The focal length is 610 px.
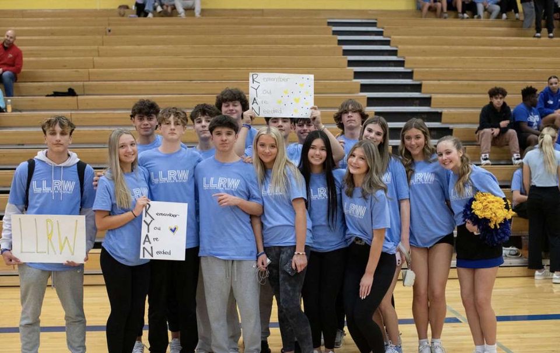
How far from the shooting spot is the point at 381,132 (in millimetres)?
3613

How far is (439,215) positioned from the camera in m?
3.69

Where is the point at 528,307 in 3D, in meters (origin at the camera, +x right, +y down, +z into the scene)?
(1.99, 1.05, 4.88)

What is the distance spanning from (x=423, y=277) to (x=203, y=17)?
7687 millimetres

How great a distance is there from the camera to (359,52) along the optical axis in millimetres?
9438

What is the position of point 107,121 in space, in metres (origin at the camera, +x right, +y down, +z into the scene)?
(-2.12, -0.68, 7.52)

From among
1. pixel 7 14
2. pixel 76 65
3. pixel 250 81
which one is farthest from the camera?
pixel 7 14

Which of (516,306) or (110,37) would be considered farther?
(110,37)

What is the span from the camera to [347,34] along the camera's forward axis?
398 inches

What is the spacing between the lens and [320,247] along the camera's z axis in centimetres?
352

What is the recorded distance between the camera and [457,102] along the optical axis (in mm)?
8219

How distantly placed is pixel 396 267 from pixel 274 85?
139 centimetres

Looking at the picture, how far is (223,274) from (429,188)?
1330 millimetres

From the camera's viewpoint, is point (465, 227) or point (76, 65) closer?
point (465, 227)

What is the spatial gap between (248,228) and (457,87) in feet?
19.4

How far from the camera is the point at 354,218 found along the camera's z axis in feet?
11.3

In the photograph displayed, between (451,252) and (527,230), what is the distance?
2902mm

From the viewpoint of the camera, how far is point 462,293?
11.9 ft

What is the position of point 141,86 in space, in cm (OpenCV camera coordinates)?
(-184, -120, 812)

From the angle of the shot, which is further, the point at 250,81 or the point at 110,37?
the point at 110,37

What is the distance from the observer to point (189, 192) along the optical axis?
3.52 meters

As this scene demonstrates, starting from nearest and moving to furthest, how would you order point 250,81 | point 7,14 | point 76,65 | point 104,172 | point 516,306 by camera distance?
point 104,172, point 250,81, point 516,306, point 76,65, point 7,14

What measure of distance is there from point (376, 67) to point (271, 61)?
5.27 feet
